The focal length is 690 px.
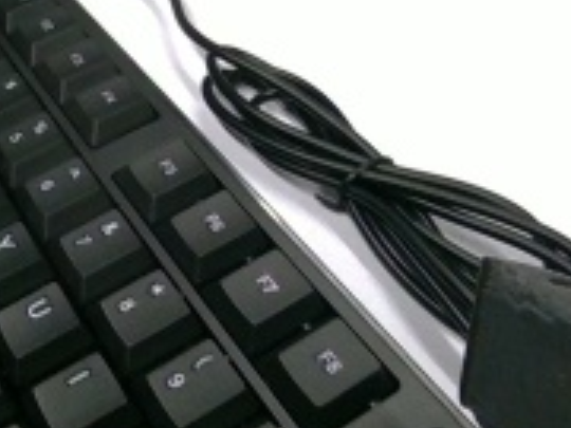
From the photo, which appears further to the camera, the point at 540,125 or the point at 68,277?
the point at 540,125

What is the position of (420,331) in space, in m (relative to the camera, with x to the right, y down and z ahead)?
(0.028, 0.025, 0.154)

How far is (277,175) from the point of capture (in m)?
0.182

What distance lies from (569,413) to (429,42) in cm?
15.3

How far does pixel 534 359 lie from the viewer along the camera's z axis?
87 millimetres

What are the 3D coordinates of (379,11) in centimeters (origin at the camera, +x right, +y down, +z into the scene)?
(2.7, -6.3, 22.5)

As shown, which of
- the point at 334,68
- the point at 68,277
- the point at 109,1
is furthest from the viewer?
the point at 109,1

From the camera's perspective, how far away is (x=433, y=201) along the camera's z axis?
0.165 m

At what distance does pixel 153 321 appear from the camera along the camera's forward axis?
0.128 meters

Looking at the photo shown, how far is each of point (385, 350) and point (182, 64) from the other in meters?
0.117

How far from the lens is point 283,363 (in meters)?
0.123

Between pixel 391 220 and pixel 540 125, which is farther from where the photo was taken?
pixel 540 125

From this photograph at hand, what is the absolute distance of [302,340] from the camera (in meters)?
0.127

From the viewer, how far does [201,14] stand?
0.225m

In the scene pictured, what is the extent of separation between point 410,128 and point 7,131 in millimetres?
104

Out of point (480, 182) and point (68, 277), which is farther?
point (480, 182)

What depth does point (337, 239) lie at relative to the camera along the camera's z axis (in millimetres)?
169

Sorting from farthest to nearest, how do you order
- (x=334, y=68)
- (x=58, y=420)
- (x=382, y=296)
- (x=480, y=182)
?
(x=334, y=68)
(x=480, y=182)
(x=382, y=296)
(x=58, y=420)

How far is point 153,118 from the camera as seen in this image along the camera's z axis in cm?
16.7

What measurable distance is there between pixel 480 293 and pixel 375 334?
0.037 m

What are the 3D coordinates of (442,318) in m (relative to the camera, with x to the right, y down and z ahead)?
(0.032, 0.022, 0.155)

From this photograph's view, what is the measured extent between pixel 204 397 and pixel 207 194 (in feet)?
0.159

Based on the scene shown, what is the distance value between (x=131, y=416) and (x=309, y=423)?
31mm
